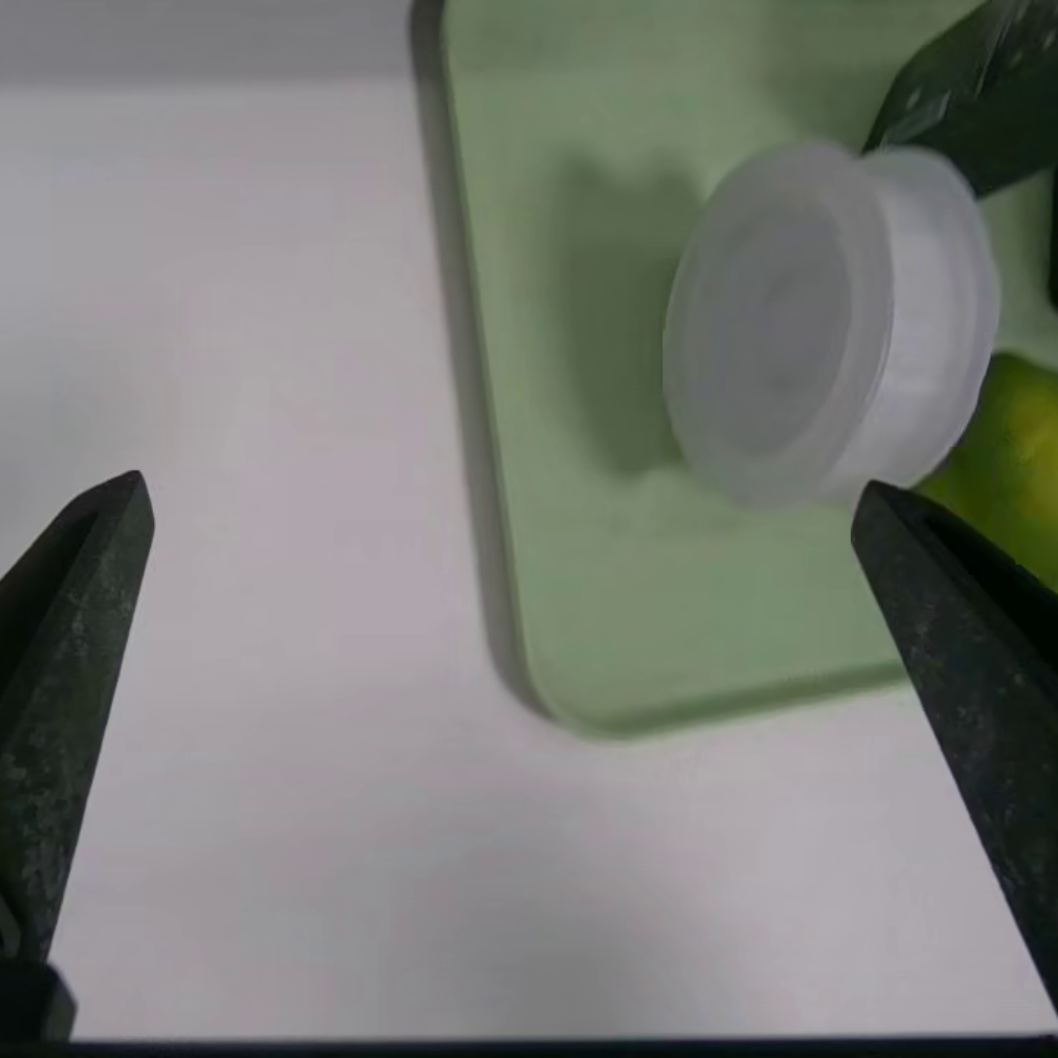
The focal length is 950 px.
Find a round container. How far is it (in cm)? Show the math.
Pixel: (835, 299)
Edges: (831, 144), (831, 498)
Span in pixels = 498 - 144 = 354 px
Physical span: about 9.4 cm
Depth = focal length * physical span / span in pixels = 950 * 9.4 / 354 = 25.2 cm
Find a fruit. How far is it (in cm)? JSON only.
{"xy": [1032, 479], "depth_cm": 29.7}
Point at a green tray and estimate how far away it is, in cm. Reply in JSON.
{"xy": [692, 600], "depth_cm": 32.4}
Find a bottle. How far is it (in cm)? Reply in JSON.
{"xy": [1045, 75], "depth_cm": 27.4}
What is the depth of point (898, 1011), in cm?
33.6
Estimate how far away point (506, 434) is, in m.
0.310
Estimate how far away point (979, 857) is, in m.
0.349
